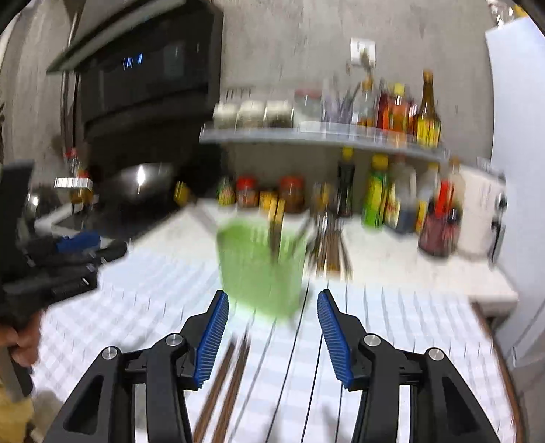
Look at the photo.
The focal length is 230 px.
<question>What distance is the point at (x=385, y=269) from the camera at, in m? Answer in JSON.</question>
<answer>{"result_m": 0.502}</answer>
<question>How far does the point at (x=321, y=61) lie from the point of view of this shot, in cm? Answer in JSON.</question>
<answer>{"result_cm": 62.5}</answer>
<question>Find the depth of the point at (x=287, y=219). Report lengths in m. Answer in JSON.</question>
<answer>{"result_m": 0.775}</answer>
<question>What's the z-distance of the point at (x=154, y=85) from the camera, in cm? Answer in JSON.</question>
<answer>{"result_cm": 72.2}</answer>
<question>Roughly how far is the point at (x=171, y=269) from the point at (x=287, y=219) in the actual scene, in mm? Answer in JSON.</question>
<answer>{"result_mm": 423}</answer>
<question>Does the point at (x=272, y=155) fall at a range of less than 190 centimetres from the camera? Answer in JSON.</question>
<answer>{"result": true}</answer>
